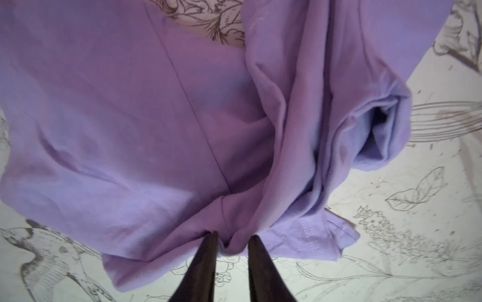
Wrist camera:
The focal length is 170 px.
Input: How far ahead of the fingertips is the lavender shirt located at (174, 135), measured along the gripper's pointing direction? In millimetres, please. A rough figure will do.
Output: 37 millimeters in the pointing direction.
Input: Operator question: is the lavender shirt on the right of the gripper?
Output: no
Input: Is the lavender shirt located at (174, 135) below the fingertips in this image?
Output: No.
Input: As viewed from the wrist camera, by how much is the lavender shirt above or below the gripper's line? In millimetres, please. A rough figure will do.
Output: 46 millimeters up in the tool frame.
